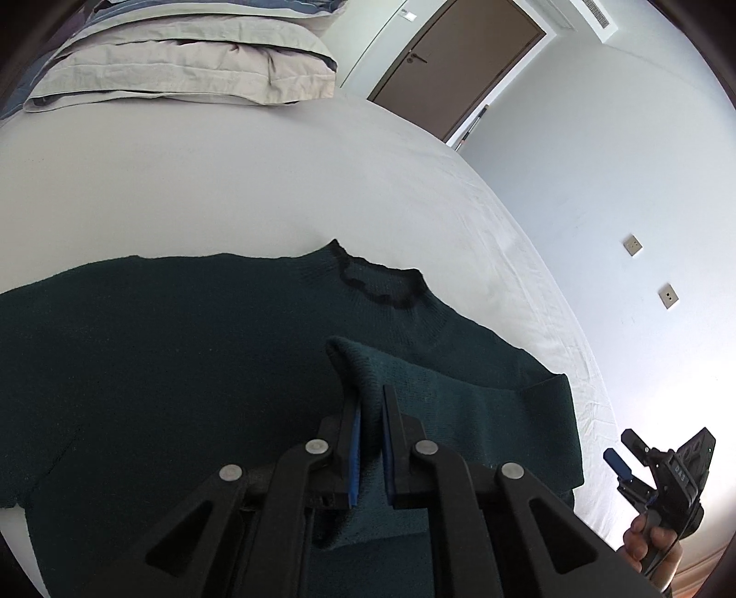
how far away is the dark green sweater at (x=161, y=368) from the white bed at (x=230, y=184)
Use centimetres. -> That's roughly 20.8 centimetres.
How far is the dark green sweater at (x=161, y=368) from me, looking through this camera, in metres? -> Close to 0.116 metres.
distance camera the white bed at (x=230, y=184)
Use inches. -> Roughly 9.5 inches.
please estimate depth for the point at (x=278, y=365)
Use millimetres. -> 158 millimetres from the camera.
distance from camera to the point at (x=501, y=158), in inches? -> Around 68.3 inches.
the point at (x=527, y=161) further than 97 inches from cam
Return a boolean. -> False
